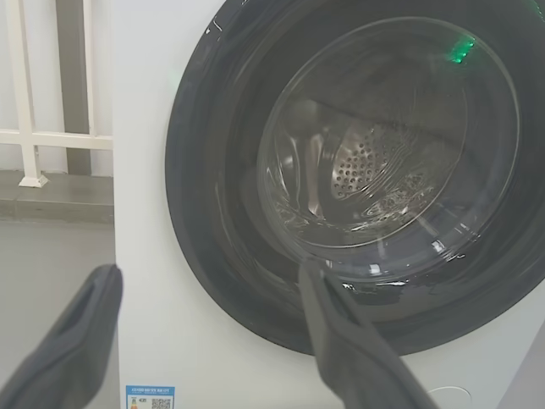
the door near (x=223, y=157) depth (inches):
15.8
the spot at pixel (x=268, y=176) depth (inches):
17.7
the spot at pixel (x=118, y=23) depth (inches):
13.4
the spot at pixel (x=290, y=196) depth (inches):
18.8
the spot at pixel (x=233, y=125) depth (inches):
15.4
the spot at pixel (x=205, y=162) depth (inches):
15.4
